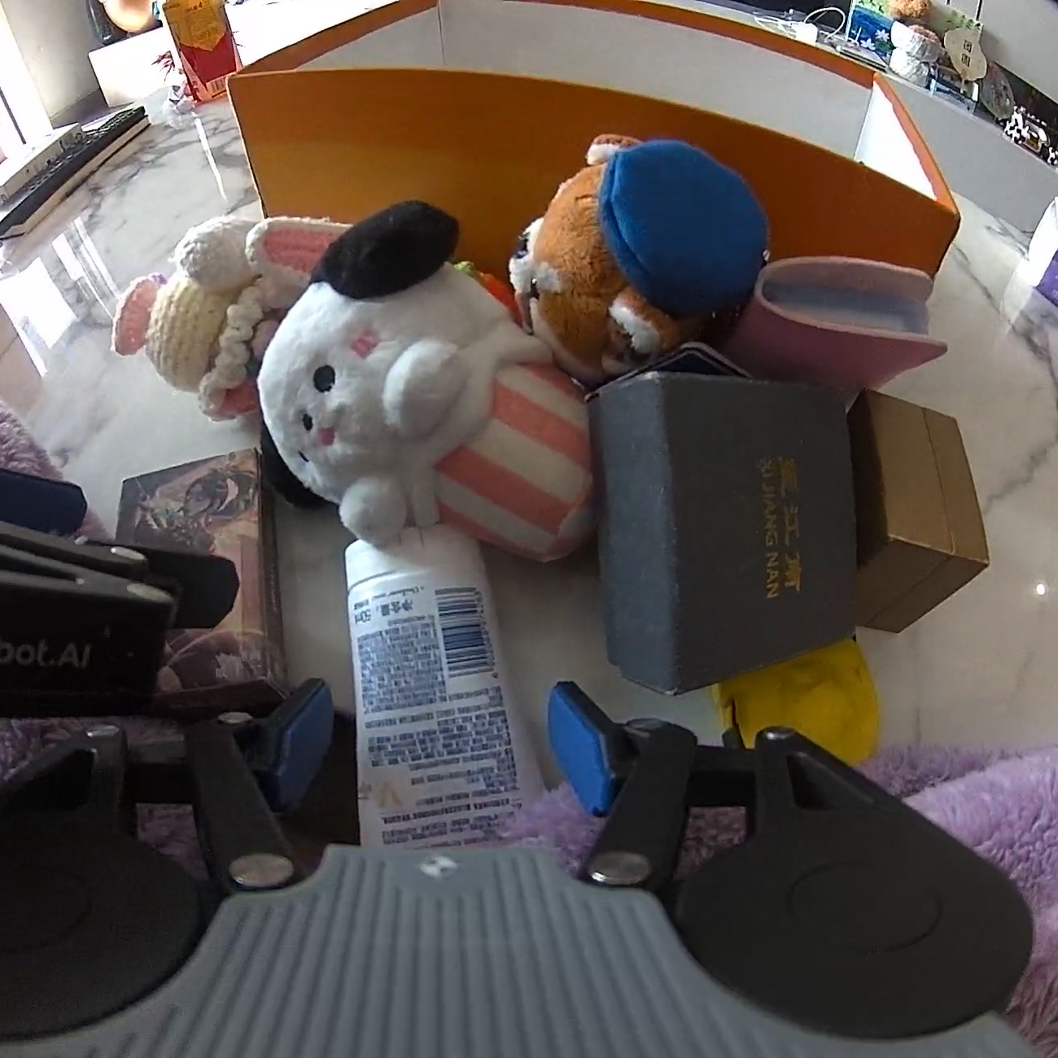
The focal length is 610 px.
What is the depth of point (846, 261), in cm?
12.0
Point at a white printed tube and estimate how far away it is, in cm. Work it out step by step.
Pixel: (429, 676)
Opposite edges: (355, 691), (505, 683)
Size in pixels = sqrt((505 - 355)^2 + (691 - 683)^2) = 150 px
Actual size: about 4.1 cm
Distance = focal length * actual size / size in pixels = 610 * 4.1 / 150 = 16.7 cm
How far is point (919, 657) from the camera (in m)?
0.168
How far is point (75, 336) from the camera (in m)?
0.288
